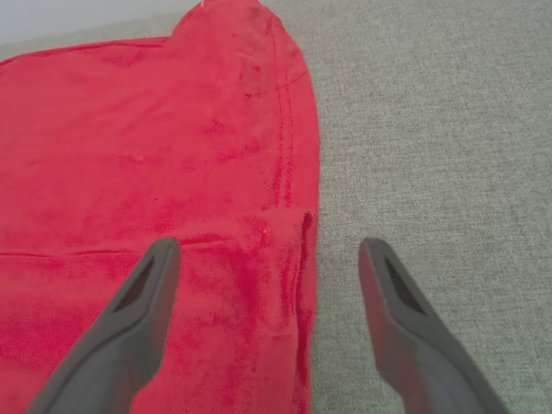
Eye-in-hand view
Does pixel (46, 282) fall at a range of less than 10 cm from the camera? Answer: No.
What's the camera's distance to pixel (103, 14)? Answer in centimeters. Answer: That's 50.9 cm.
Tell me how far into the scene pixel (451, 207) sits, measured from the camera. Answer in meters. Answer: It's about 0.182 m away.
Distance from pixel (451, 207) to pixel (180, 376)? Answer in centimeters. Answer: roughly 11.8 cm
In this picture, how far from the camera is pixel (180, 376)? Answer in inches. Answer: I'd say 5.9 in.
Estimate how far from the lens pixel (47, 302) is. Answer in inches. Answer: 6.5 in from the camera.
